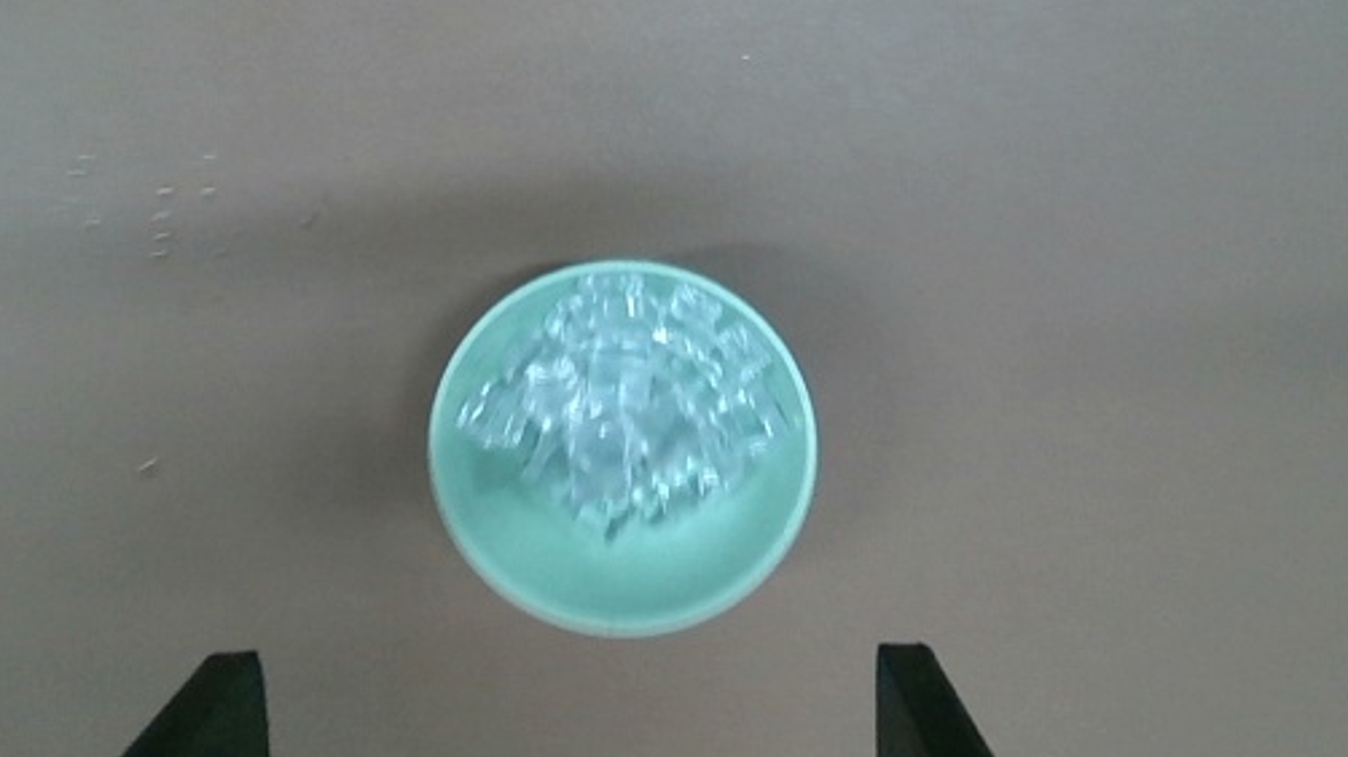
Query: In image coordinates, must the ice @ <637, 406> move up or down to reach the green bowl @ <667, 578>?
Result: Down
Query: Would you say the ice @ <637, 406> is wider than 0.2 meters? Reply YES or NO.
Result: NO
